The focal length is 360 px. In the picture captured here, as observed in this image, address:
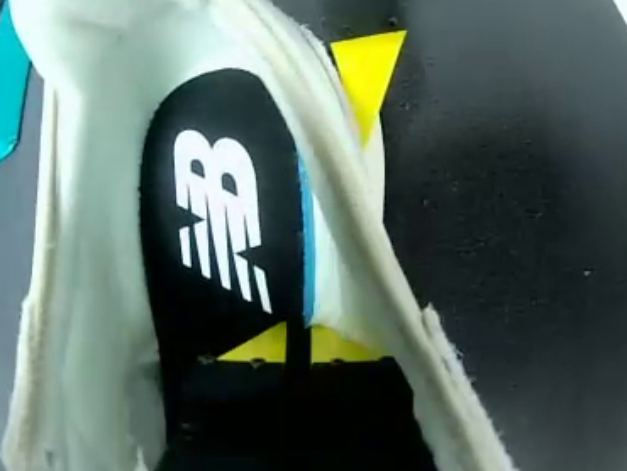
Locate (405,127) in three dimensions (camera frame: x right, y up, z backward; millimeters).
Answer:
(36, 41, -132)

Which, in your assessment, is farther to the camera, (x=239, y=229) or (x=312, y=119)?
(x=239, y=229)

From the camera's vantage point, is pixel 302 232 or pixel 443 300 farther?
pixel 443 300

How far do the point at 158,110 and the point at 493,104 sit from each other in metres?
0.126

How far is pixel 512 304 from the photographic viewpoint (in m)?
0.119

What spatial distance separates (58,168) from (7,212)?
0.223 meters

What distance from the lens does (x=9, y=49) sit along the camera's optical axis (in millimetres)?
189

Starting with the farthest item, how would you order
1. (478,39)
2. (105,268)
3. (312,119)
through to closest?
1. (478,39)
2. (105,268)
3. (312,119)

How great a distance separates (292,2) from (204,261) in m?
0.128

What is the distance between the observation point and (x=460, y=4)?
0.124 m

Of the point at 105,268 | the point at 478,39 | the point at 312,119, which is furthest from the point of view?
the point at 478,39

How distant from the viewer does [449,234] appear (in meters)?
0.127

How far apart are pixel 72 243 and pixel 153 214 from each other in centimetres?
3.4

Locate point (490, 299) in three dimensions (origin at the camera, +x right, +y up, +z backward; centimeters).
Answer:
(6.7, -2.5, -12.2)

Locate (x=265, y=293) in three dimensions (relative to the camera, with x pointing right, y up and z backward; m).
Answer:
(-0.015, -0.019, -0.111)

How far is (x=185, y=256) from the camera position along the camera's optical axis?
113mm

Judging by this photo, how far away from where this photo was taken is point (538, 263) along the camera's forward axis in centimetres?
11.7

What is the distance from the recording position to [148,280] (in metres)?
0.115

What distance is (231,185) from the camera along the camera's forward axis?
0.108 meters

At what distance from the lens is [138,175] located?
4.33 inches

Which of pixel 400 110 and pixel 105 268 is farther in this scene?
pixel 400 110

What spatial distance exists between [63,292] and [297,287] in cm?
6.9

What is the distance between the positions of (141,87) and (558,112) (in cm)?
15.6
